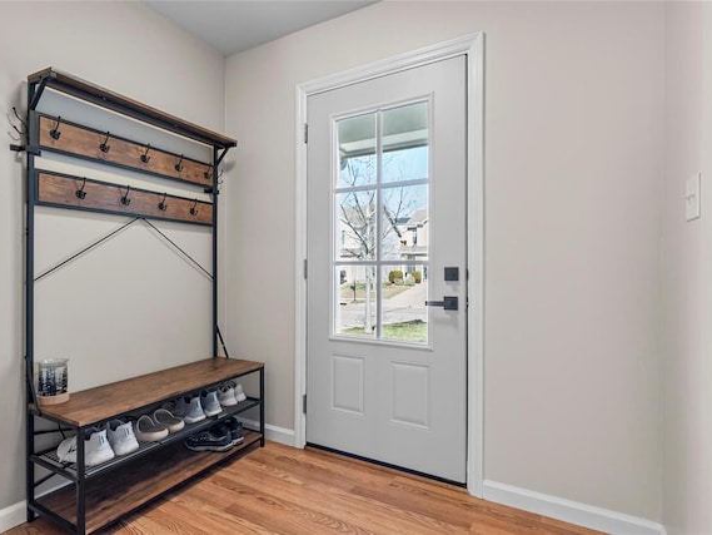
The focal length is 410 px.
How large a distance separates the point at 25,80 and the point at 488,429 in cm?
253

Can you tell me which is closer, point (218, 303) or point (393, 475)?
point (393, 475)

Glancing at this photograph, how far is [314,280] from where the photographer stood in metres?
2.39

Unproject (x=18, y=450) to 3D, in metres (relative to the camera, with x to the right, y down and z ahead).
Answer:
(-1.40, 0.76, 1.68)

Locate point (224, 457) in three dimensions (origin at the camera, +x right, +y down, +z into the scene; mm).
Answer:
(-694, 1003, 2162)

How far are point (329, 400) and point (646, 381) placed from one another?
1499 millimetres

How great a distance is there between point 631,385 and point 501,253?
0.72 metres

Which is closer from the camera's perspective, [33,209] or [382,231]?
[33,209]

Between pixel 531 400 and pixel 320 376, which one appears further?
pixel 320 376

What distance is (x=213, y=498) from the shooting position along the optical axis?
187 cm

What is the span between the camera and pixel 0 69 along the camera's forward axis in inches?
64.1

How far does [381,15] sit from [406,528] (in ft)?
8.03

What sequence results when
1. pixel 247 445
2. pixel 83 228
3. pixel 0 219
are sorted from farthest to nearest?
pixel 247 445
pixel 83 228
pixel 0 219

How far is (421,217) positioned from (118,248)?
60.9 inches

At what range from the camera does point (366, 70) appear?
222 cm

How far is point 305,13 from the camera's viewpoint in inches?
90.0

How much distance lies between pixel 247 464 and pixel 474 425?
1208mm

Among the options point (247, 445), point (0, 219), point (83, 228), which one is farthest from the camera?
point (247, 445)

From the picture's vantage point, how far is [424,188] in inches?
82.3

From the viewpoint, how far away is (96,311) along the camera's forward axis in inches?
77.8

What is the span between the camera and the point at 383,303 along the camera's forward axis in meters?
2.21

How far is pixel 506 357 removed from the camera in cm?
188

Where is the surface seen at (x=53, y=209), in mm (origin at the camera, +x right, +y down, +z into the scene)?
(-1344, -255, 1800)
